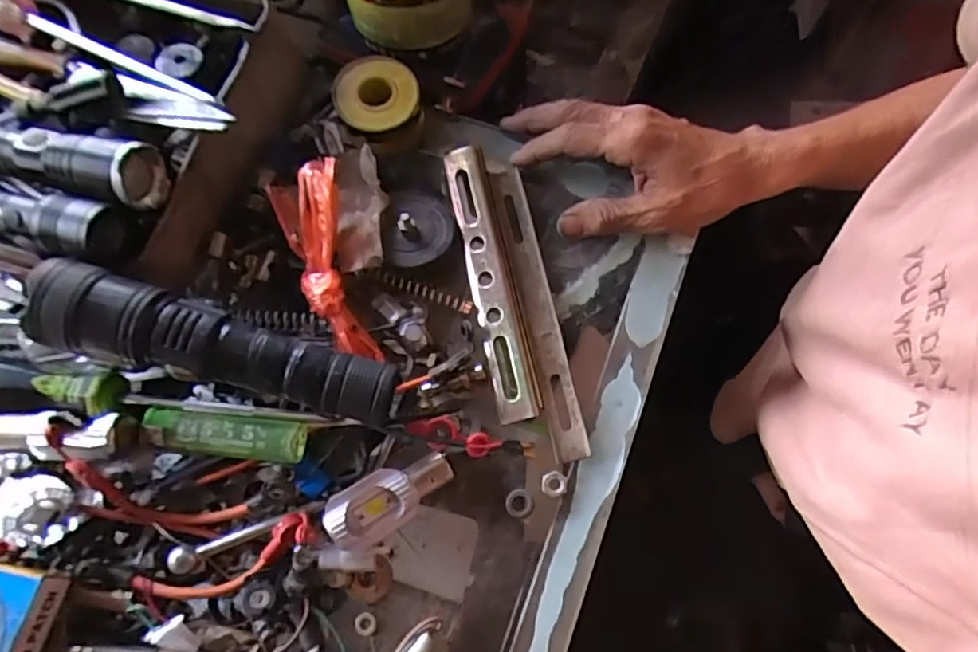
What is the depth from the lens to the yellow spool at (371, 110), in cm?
38.1
